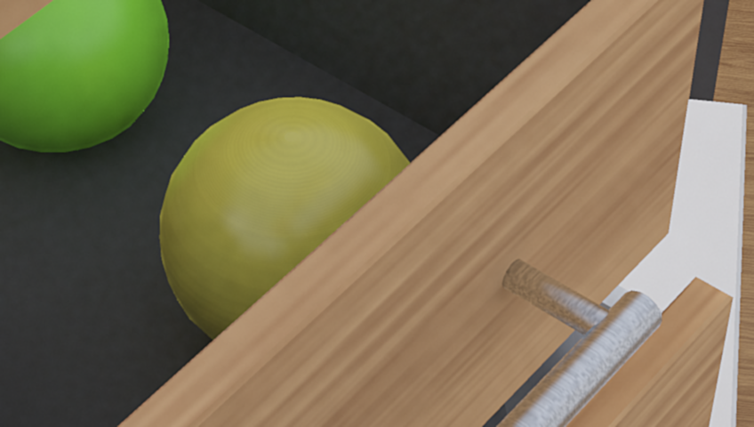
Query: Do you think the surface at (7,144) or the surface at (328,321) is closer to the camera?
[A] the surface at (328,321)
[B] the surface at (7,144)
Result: A
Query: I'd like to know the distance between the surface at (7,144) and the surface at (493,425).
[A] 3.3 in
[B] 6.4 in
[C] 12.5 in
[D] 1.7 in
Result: B
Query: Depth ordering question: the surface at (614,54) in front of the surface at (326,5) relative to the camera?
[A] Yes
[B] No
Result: A
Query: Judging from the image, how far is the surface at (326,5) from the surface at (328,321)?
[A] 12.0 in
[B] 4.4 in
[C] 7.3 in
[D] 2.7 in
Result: C
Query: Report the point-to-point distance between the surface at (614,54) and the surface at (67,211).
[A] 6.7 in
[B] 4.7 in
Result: A
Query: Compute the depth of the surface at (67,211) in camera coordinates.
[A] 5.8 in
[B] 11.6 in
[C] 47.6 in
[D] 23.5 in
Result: D
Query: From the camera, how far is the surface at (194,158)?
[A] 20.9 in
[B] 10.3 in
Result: A
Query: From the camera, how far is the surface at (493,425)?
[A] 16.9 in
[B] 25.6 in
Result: B
